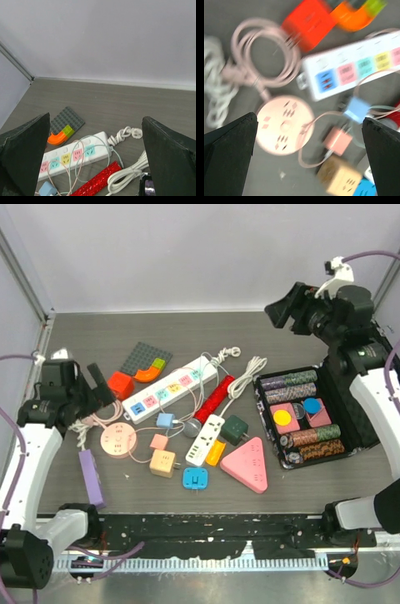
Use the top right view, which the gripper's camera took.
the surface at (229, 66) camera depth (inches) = 10.5
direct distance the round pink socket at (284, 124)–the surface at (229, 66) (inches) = 4.9
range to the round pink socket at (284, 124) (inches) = 11.8
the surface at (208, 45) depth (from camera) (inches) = 10.0
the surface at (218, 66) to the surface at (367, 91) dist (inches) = 11.2
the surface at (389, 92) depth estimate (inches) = 15.2
